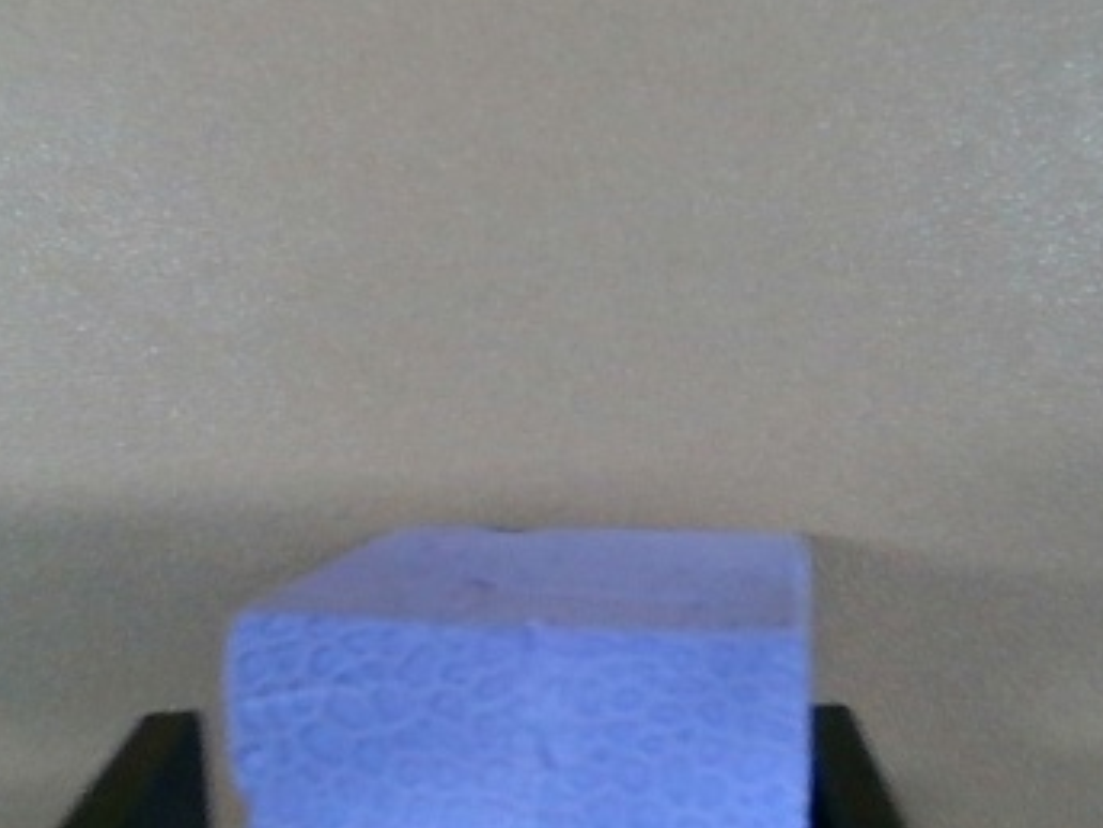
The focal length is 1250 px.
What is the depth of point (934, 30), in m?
0.181
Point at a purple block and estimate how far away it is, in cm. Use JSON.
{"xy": [521, 749], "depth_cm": 12.3}
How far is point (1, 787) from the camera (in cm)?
18.9
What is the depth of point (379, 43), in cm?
19.0
